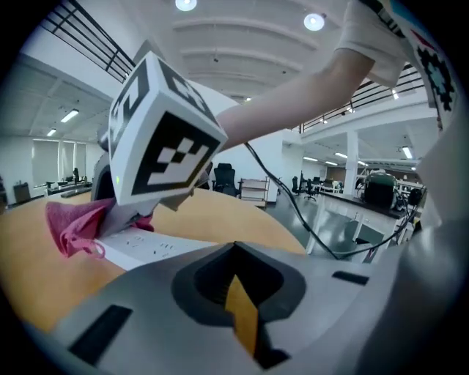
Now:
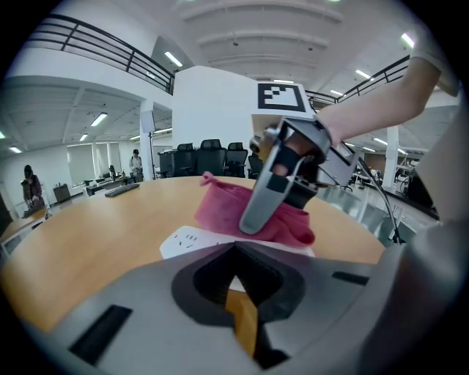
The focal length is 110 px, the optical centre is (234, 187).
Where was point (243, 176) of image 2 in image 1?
[207, 187]
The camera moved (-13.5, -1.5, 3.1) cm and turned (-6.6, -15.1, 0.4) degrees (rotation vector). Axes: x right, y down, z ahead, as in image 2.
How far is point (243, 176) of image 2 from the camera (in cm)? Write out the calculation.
Same point in image 1: (207, 187)
Lens distortion: small
Corrected for the turn = (207, 187) rotated by (6.6, 15.1, -0.4) degrees = (236, 174)
Parallax in x = 236 - 243 = -7 px, too small to triangulate
Depth by eye ≈ 224.5 cm
